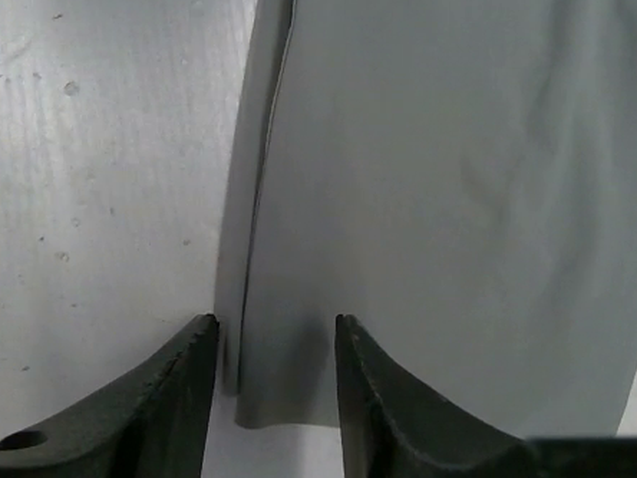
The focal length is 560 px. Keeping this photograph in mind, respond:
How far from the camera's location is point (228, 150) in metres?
0.150

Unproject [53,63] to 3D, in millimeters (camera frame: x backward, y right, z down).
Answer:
(-135, -65, -43)

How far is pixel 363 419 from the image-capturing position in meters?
0.093

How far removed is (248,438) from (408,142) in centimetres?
9.7

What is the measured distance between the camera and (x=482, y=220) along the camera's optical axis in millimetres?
177

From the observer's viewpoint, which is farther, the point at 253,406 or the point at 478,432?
the point at 253,406

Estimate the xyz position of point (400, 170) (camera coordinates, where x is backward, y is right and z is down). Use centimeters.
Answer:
(-16.6, 2.4, -2.0)

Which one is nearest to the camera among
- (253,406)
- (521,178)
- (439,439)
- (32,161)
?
(439,439)

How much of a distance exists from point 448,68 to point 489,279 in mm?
67

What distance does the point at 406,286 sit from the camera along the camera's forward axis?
0.558 feet

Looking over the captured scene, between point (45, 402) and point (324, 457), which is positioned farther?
point (324, 457)

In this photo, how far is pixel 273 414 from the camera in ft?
0.526

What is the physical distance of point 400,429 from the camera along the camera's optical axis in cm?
7.8

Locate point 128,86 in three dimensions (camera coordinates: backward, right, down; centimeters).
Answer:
(-14.1, -4.8, -3.9)

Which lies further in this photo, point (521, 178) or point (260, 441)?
point (521, 178)

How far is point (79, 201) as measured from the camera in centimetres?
13.9

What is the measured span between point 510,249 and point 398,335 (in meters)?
0.047

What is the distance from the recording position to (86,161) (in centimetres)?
13.9

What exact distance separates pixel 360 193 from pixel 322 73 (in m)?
0.035

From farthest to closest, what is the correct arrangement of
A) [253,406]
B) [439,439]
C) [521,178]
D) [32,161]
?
[521,178] → [253,406] → [32,161] → [439,439]

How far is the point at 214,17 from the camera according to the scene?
0.479 feet

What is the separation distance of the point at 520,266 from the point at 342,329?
77mm

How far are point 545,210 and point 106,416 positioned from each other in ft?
0.498
